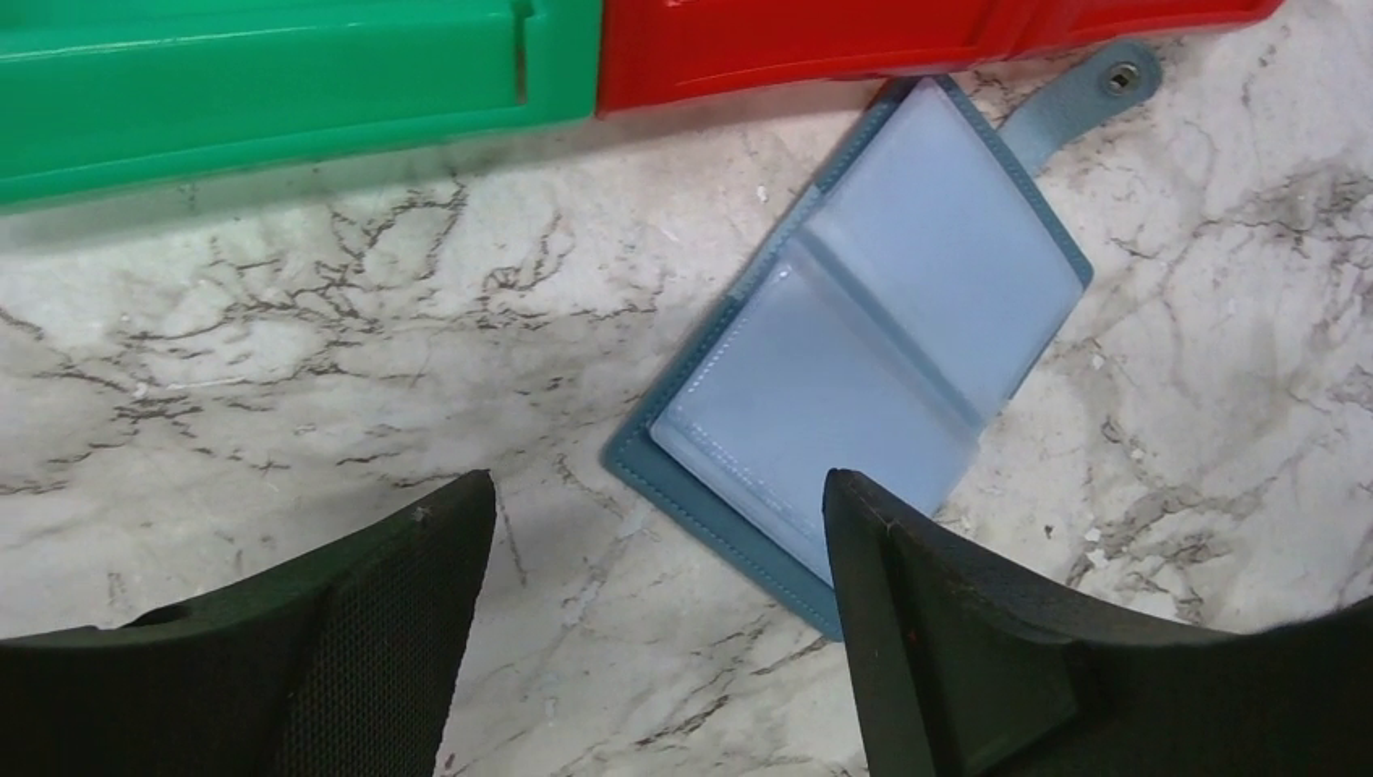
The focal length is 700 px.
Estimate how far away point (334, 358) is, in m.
0.161
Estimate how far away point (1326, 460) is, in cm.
33.1
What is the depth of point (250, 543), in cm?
15.8
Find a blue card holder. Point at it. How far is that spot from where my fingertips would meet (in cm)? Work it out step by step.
Where the fingertips would meet: pixel (658, 484), depth ≈ 14.9 cm
Blue card holder: pixel (860, 355), depth ≈ 21.5 cm
Ahead = object depth − fingertip depth = 21.5 − 14.9 = 6.6 cm
Right of the fingertips ≈ 5.8 cm
Down from the fingertips ≈ -3.1 cm
Total distance = √(ahead² + right² + down²) = √(6.6² + 5.8² + (-3.1)²) = 9.3 cm
